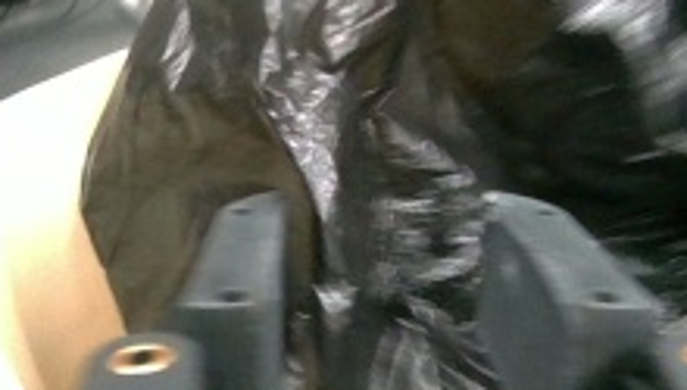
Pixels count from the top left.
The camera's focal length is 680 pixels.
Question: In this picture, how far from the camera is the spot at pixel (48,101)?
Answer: About 6.0 in

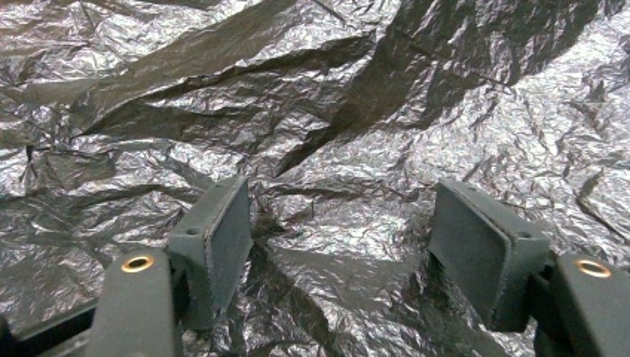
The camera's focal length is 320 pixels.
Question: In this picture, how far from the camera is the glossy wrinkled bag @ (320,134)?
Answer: About 4.4 in

